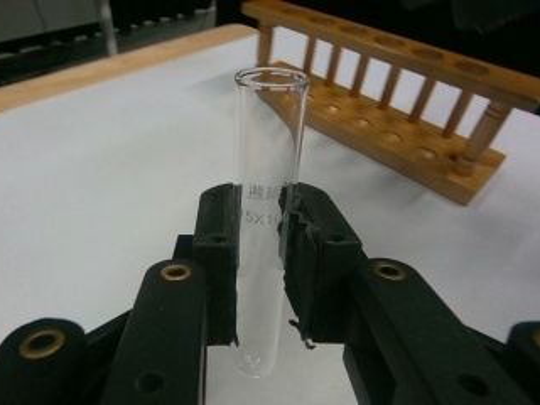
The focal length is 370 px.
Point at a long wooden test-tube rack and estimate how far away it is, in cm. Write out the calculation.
Pixel: (451, 162)
Opposite edges: (364, 155), (400, 37)
Size in the image = √((400 − 364)² + (155 − 37)²) = 123 px
Real size ≈ 9.2 cm
Depth = focal length × real size ÷ size in the image = 370 × 9.2 ÷ 123 = 27.7 cm
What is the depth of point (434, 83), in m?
0.291
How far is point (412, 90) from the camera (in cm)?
39.8
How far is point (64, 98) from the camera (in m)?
0.363
